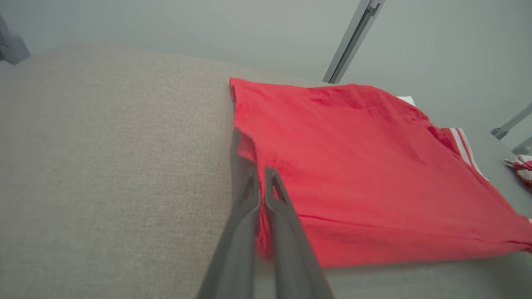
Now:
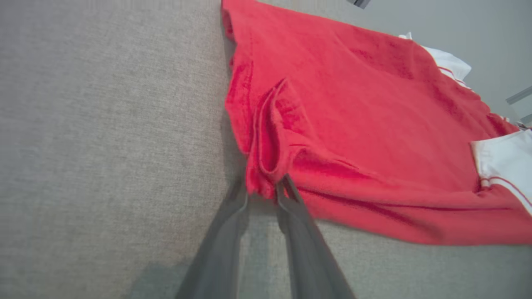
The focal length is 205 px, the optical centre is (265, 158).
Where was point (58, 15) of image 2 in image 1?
[106, 155]
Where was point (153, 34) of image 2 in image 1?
[171, 159]
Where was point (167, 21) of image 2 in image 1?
[180, 146]
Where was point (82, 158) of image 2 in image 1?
[126, 264]
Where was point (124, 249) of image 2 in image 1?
out of view
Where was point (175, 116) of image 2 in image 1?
[188, 222]
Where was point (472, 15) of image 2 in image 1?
[443, 62]
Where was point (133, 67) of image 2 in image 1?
[158, 188]
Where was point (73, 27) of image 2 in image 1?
[117, 164]
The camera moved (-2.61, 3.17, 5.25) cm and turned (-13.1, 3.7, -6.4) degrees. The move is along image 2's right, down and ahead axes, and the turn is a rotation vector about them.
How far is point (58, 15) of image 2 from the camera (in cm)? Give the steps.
Match in image 1: (106, 155)
Lens distortion: too large to triangulate
Depth by eye ≈ 12.6 cm
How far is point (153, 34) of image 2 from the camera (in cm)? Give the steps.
Match in image 1: (171, 159)
Lens distortion: small
With the camera's turn undone = (171, 159) rotated by (13.1, -3.7, 6.4) degrees = (154, 99)
Shift in y = 99 − 34 = 65 px
Pixels from centre = 99 − 158 = -59 px
Depth = (focal length × move down − pixels from centre × move ahead) ÷ shift = (205 × 3.17 − (-59) × 5.25) ÷ 65 = (649.85 − (-309.75)) ÷ 65 = 959.6 ÷ 65 = 14.8 cm
